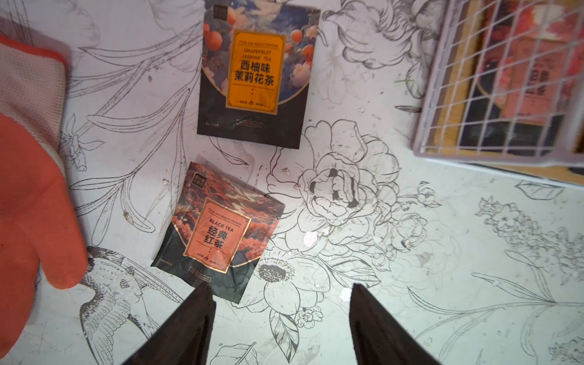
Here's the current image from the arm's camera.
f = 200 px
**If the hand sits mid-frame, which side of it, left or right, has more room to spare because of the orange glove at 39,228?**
right

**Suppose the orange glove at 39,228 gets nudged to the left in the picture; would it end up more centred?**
no

